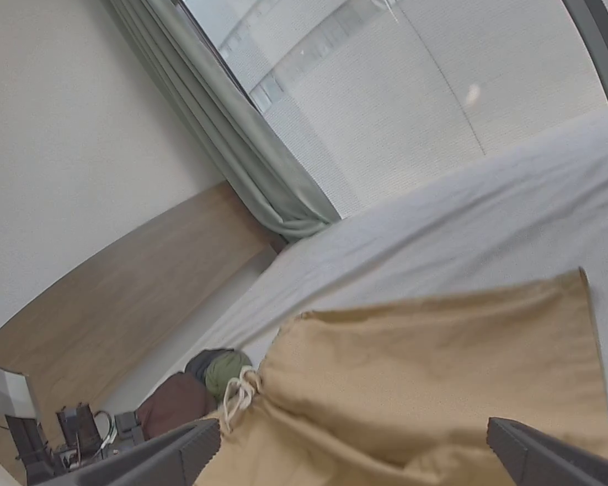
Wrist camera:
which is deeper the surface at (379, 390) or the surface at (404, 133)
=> the surface at (404, 133)
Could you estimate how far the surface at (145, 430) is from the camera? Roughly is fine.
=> approx. 448 mm
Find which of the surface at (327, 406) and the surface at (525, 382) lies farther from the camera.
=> the surface at (327, 406)
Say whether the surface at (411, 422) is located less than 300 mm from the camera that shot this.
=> yes
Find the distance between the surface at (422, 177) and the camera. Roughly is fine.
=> approx. 1171 mm
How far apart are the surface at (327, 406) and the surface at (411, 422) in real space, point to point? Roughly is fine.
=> approx. 91 mm
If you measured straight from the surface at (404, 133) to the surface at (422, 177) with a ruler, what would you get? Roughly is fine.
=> approx. 203 mm
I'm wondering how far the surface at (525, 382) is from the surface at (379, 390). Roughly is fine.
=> approx. 139 mm
